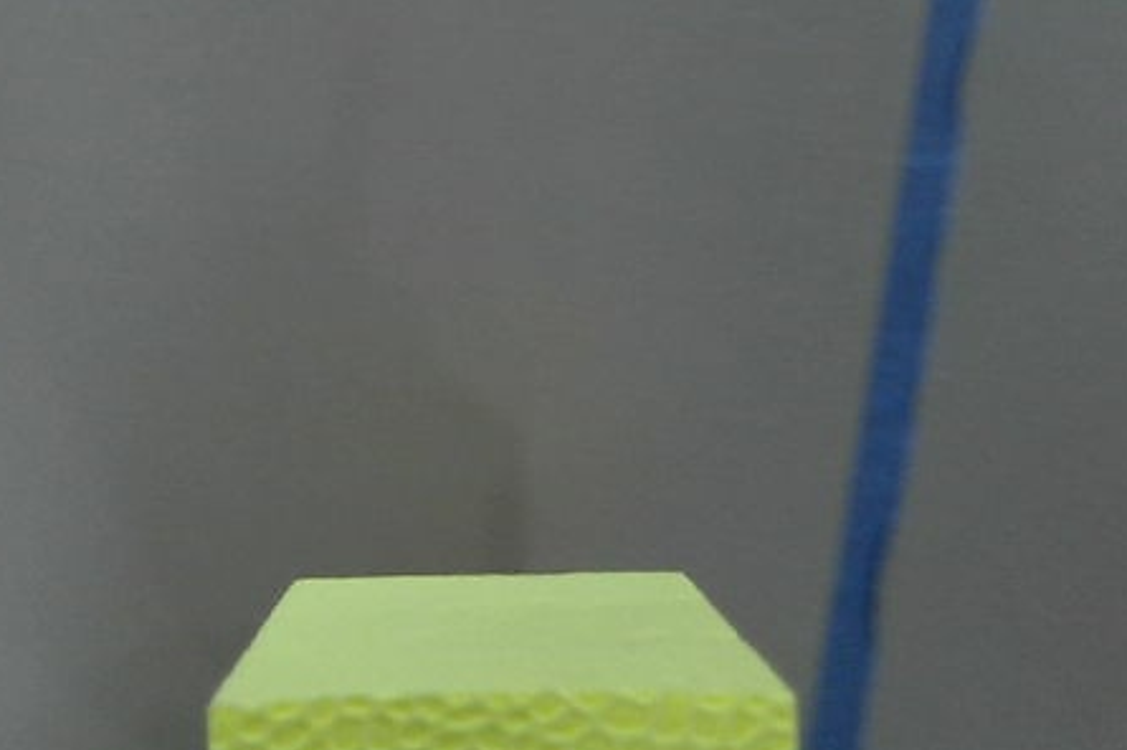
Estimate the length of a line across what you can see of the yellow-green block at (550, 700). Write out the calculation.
True span ≈ 6.3 cm
Opposite edges: (211, 700), (796, 700)
Span in pixels = 796 − 211 = 585 px
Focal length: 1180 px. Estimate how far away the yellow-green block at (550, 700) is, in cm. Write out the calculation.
Distance = focal length × true span / span in pixels = 1180 × 6.3 / 585 = 12.7 cm
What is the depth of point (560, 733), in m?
0.125
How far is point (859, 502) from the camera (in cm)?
22.2
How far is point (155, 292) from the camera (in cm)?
22.7
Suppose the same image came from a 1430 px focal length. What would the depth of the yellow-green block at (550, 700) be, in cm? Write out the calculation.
Distance = focal length × true span / span in pixels = 1430 × 6.3 / 585 = 15.4 cm
